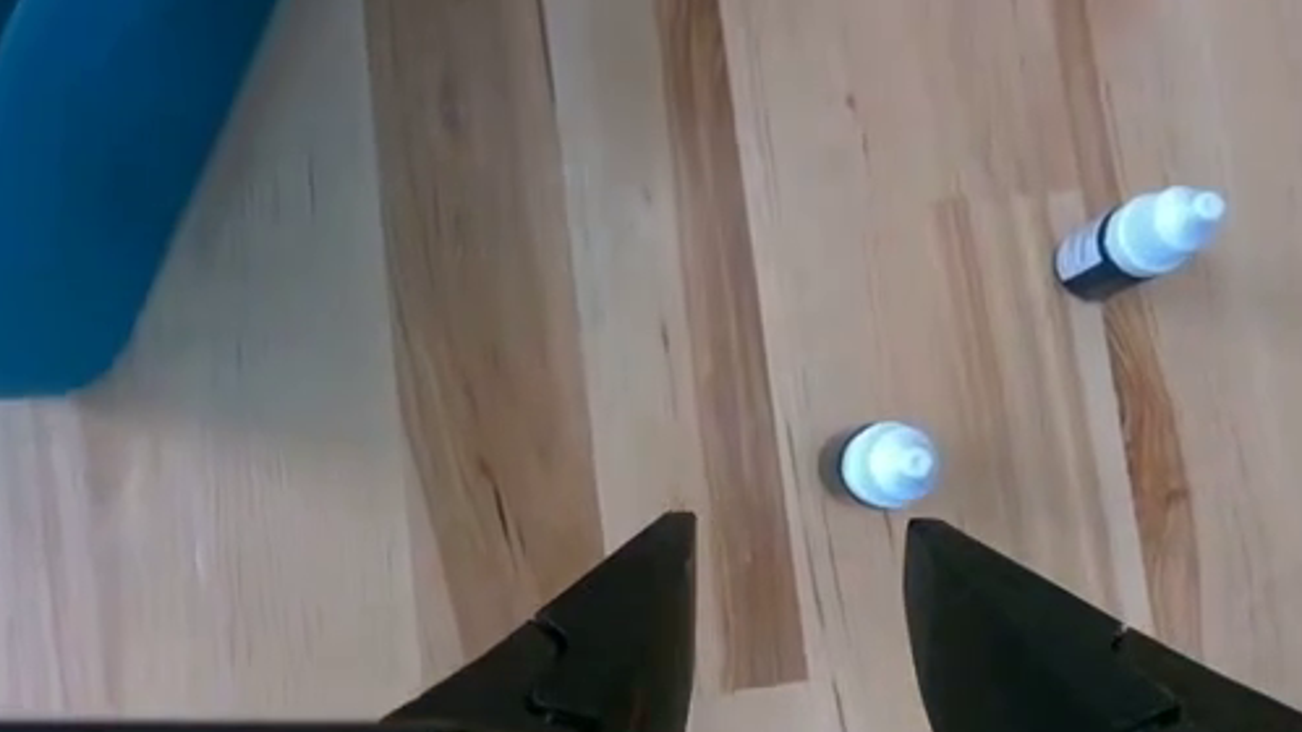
Consider two statements: the white cap at pixel 887,458 is to the right of the white-capped bottle at pixel 1138,244, and the white cap at pixel 887,458 is to the left of the white-capped bottle at pixel 1138,244. Which statement fails, the second claim or the first claim?
a. the first claim
b. the second claim
a
If the photo is revealed on screen with a downward wipe, which of the white-capped bottle at pixel 1138,244 or the white cap at pixel 887,458 shows up first?
a. the white cap
b. the white-capped bottle
b
Picture this frame reflected across its horizontal center line. On which side of the white-capped bottle at pixel 1138,244, right or left, does the white cap at pixel 887,458 land?
a. left
b. right
a
